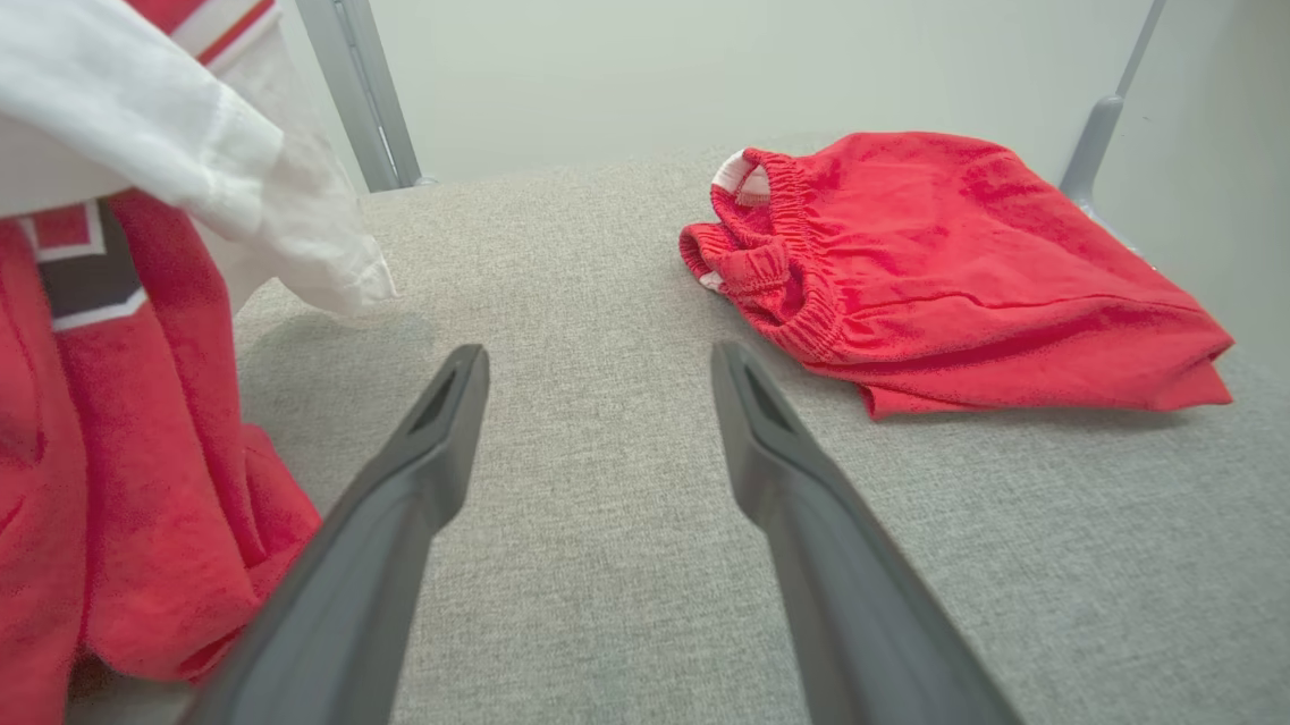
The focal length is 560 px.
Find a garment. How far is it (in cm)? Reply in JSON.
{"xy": [900, 255], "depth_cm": 24.7}
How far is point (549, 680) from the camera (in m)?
0.16
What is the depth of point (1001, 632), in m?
0.15
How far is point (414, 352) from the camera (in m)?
0.26
